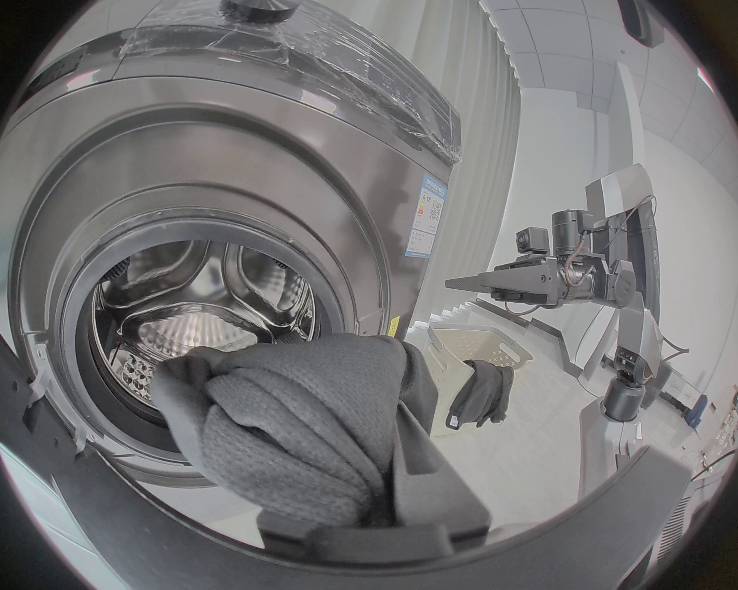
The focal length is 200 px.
I want the depth gap: how far behind the spot at (318,189) is the white laundry basket at (476,353) (inches)?
=> roughly 25.5 inches
I want the depth gap: how far behind the spot at (276,163) is the spot at (453,345) (inches)?
=> roughly 24.8 inches
I want the depth gap: how far behind the spot at (470,346) is the spot at (441,275) (inches)?
=> roughly 22.7 inches
At what distance from the camera does the drum at (191,315) appear (inches)?
=> roughly 14.0 inches
distance the white laundry basket at (476,353) and the spot at (276,163)
I need it in inches.
=> roughly 37.3 inches
What's the z-distance of the spot at (487,358) from the camera (inches)?
=> roughly 30.1 inches
